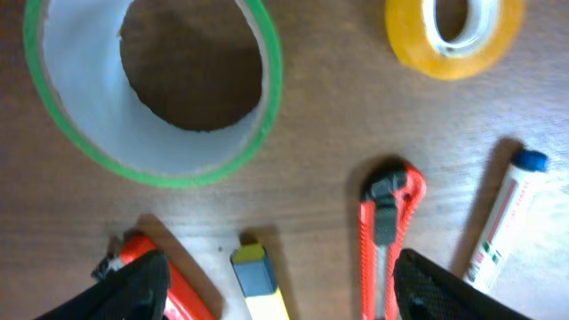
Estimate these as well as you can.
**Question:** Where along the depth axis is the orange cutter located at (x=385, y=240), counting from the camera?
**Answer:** around 0.177 metres

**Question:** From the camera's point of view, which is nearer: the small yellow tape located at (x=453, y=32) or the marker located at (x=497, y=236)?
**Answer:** the small yellow tape

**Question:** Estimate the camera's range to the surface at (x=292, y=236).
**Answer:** around 0.194 metres

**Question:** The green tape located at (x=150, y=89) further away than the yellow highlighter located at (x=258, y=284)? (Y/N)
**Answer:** N

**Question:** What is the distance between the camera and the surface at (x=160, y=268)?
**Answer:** around 0.089 metres

